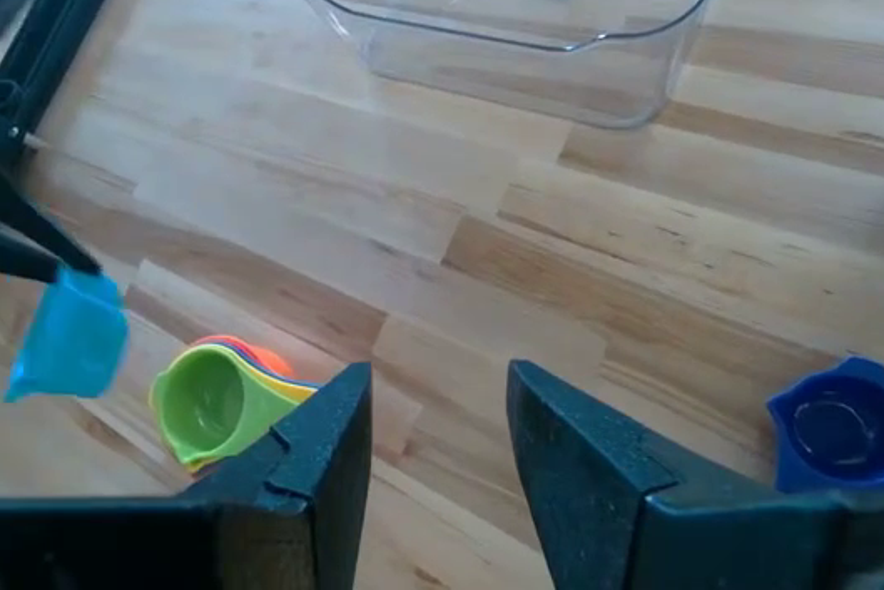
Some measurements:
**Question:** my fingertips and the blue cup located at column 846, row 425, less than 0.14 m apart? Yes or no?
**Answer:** no

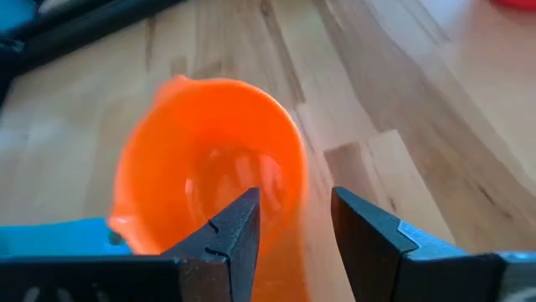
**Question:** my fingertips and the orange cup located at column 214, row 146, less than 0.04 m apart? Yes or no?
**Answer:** no

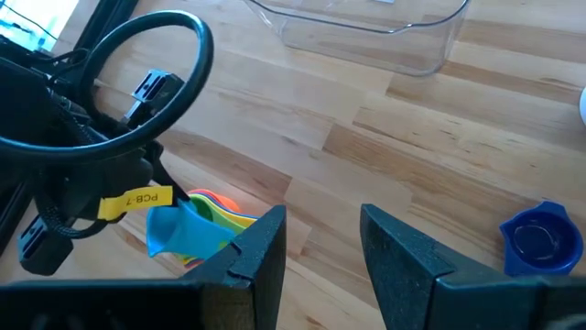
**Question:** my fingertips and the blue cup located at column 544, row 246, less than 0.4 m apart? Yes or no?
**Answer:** yes

